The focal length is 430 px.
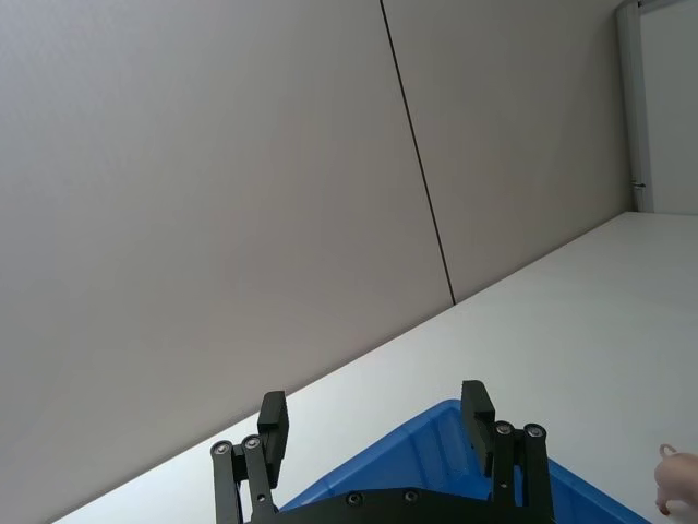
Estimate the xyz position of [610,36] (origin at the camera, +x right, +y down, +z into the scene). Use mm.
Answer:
(447, -377, 733)

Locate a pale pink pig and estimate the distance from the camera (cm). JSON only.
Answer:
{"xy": [678, 478], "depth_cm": 26.6}

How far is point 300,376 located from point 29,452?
29.0cm

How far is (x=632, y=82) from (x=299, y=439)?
2.580 feet

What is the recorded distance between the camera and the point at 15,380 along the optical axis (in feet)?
1.354

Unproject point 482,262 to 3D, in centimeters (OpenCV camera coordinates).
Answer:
(20.8, 1.1, 67.7)

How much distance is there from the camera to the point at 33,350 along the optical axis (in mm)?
417

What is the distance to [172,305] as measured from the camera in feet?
1.547

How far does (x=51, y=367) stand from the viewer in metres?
0.426

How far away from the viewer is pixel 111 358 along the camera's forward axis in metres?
0.450

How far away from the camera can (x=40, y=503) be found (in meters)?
0.435

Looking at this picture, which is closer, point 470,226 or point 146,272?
point 146,272

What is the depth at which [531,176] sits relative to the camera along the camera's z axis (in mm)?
699

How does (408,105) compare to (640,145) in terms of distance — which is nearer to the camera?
(408,105)

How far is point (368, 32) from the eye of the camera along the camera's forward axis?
1.752 feet

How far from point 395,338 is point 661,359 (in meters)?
0.307

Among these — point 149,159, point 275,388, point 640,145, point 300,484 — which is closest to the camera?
point 300,484

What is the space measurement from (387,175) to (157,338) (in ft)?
1.132
